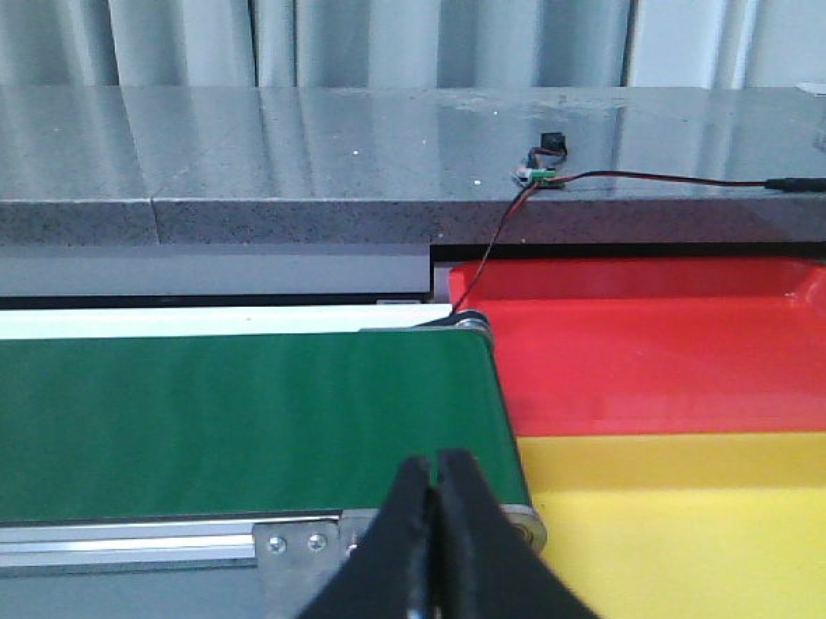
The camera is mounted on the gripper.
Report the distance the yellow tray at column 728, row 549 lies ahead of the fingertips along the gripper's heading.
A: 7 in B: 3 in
A
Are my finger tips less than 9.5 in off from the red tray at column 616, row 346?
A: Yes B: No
B
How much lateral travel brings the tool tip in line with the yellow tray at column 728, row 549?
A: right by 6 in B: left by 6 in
A
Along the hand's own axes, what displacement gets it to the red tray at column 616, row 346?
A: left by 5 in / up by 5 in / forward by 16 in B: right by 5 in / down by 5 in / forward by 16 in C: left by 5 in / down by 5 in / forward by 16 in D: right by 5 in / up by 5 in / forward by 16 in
B
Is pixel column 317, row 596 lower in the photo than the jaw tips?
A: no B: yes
B
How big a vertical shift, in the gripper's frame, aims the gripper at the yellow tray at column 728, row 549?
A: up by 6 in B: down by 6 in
B
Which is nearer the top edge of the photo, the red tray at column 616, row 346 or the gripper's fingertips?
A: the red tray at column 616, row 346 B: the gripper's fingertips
A
